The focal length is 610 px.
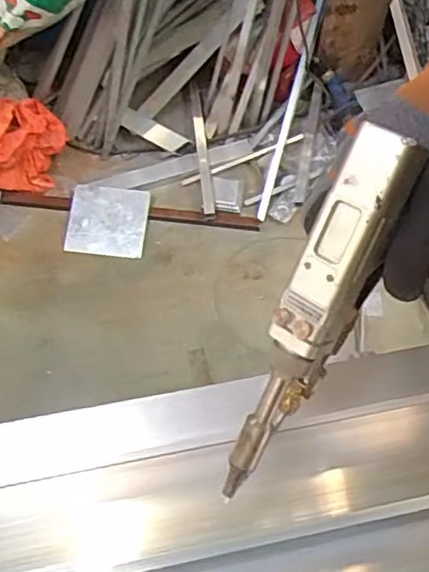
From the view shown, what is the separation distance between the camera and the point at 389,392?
50.0 centimetres

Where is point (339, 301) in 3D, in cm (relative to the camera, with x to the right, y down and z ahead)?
(6.9, 0.8, 33.6)

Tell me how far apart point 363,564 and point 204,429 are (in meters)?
0.153

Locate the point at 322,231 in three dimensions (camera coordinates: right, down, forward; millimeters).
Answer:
(60, -30, 334)

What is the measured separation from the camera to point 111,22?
165.0 cm

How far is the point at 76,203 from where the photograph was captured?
155.8 cm

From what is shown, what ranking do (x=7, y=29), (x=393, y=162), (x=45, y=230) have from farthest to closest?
(x=45, y=230), (x=7, y=29), (x=393, y=162)

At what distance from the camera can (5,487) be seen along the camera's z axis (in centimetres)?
50.7

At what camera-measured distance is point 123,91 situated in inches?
67.86

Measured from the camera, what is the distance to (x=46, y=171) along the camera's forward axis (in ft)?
5.254

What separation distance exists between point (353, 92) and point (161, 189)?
594 millimetres

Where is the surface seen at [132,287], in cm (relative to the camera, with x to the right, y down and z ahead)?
(-19.7, 0.0, 148.3)

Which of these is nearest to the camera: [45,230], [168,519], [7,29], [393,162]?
[393,162]

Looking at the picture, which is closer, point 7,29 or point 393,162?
point 393,162

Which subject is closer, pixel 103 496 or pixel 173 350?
pixel 103 496

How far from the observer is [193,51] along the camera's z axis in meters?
1.674

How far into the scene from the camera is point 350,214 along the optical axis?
0.323 meters

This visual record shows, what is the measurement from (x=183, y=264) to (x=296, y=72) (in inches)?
24.18

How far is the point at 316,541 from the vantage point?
483mm

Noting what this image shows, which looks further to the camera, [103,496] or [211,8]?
[211,8]

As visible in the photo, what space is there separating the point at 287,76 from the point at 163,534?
139.8 centimetres

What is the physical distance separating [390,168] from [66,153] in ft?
4.763

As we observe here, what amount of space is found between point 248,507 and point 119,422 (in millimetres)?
117
